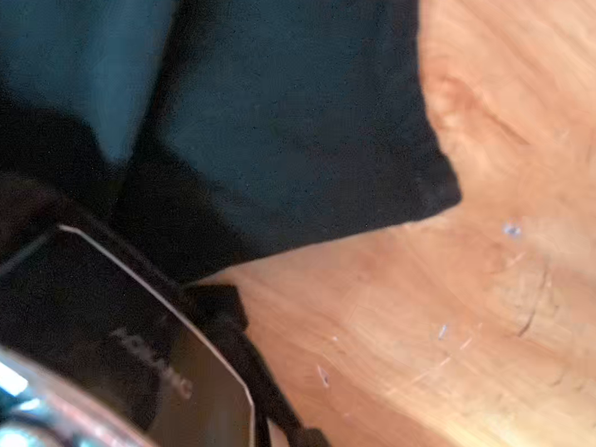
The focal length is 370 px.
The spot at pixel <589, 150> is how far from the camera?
15.9 centimeters.
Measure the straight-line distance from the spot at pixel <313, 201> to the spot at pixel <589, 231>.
10.9 centimeters.
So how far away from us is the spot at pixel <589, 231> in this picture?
15.9 centimeters.
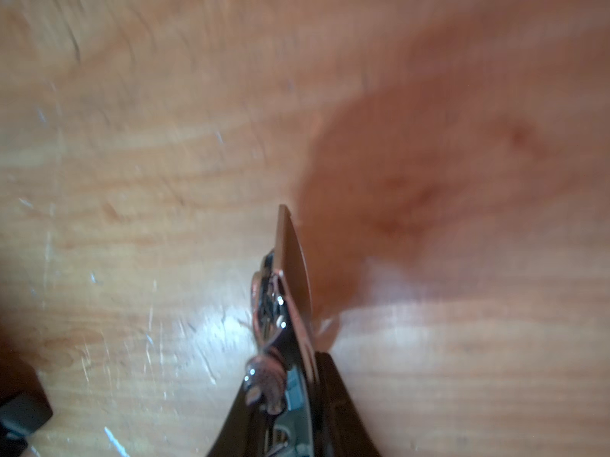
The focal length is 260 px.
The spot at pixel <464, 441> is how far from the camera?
11.5 centimeters.
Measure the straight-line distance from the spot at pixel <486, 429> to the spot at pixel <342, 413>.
8.5 centimeters.
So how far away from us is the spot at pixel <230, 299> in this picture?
11.9 centimeters.
